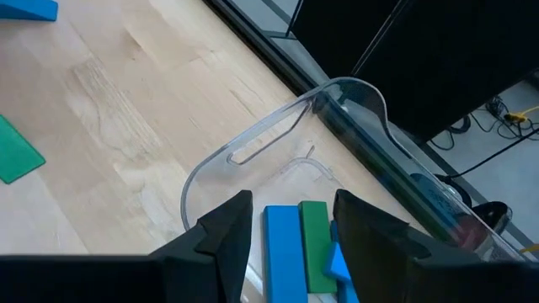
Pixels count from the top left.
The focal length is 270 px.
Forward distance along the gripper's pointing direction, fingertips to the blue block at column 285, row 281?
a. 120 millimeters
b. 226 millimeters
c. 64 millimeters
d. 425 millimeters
c. 64 millimeters
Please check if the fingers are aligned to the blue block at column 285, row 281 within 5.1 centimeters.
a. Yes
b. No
b. No
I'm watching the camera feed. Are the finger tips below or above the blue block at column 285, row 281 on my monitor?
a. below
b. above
b. above
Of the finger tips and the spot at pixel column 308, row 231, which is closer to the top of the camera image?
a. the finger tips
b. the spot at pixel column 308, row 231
a. the finger tips
